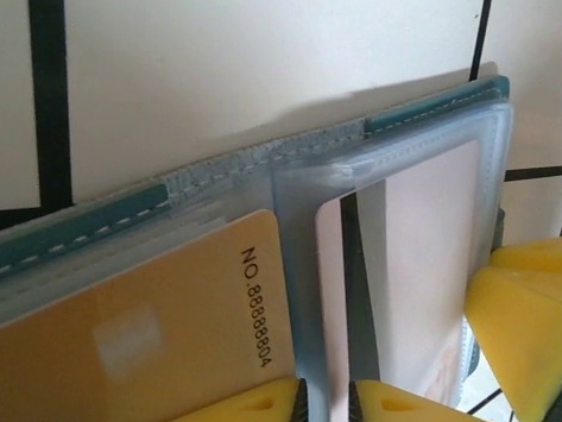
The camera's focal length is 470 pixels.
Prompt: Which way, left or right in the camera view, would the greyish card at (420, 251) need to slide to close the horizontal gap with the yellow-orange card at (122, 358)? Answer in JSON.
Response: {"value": "left"}

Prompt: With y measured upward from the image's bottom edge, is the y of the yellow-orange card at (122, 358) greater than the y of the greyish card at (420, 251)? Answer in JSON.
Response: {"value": "no"}

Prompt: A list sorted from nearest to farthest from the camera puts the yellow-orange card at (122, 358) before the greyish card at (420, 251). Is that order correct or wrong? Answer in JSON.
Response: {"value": "correct"}

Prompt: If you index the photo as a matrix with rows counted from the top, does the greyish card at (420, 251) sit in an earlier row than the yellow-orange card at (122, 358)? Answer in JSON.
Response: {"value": "yes"}

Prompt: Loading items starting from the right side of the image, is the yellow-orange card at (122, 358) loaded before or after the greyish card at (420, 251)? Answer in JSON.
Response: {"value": "after"}

